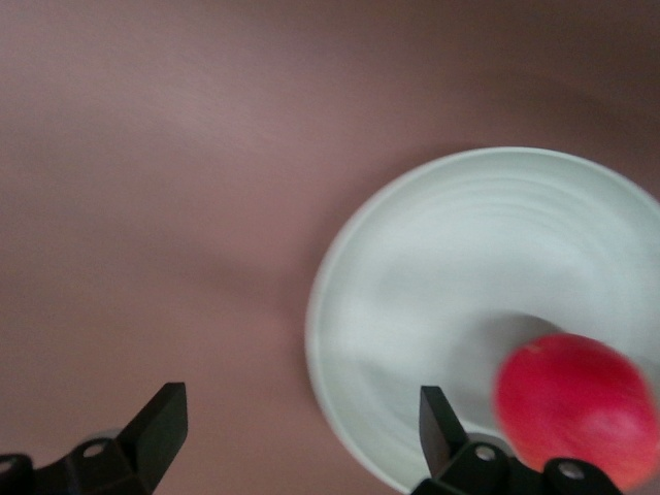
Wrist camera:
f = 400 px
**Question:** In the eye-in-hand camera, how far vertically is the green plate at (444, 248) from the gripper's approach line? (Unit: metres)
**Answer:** 0.050 up

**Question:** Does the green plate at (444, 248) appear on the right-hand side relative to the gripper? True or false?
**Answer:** True.

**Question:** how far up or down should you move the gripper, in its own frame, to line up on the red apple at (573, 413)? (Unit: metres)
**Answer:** 0.027 down

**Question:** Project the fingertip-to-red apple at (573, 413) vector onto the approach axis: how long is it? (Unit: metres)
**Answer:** 0.031

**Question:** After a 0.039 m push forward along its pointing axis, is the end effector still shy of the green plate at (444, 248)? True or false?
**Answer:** True.

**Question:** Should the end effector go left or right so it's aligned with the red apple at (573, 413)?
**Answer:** right

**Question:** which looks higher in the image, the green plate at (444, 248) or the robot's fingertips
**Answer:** The green plate at (444, 248).

